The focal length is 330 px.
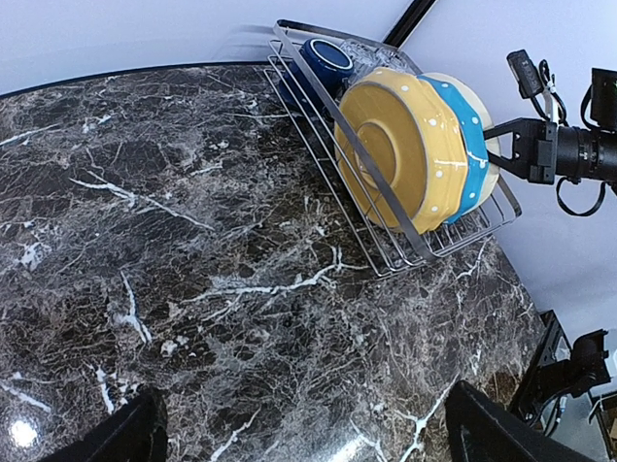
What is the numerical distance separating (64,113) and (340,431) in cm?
48.2

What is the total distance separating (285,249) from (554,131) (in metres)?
0.318

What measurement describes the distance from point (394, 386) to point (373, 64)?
1.548 feet

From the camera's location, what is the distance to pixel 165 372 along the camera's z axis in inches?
9.89

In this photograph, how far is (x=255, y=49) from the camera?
536mm

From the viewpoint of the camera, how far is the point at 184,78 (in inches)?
17.24

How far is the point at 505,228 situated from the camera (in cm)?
65.8

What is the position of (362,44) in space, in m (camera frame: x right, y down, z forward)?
(0.096, -0.323, 0.510)

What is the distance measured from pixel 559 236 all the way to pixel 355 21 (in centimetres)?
61.9

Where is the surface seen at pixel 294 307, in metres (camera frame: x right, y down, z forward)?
(-0.014, 0.079, 0.340)

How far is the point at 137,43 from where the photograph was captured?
0.389 metres

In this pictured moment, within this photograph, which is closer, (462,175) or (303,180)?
(462,175)

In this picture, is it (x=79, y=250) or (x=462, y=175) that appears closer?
(x=79, y=250)

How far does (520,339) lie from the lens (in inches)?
19.44

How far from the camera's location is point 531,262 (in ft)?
2.050

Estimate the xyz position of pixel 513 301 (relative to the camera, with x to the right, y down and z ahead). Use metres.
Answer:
(0.386, 0.132, 0.537)

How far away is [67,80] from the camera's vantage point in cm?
34.1

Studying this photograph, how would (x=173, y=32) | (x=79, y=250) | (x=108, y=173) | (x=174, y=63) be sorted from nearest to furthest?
(x=79, y=250) → (x=108, y=173) → (x=173, y=32) → (x=174, y=63)

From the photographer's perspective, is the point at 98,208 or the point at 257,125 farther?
the point at 257,125

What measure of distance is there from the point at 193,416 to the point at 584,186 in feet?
2.402

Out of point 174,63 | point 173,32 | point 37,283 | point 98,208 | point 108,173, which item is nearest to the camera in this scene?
point 37,283

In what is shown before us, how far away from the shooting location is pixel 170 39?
0.419 metres

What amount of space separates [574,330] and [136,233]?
2.789 feet
